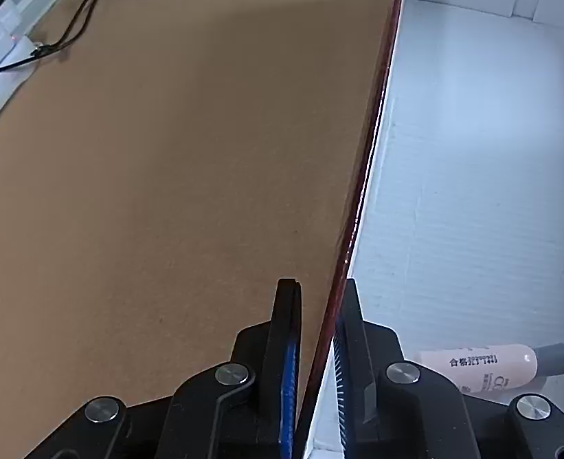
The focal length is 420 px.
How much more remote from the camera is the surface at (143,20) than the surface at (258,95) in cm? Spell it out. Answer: five centimetres
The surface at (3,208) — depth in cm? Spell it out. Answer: twenty-five centimetres
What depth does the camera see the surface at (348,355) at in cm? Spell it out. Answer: nine centimetres
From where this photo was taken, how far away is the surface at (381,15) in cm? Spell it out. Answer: twenty-seven centimetres
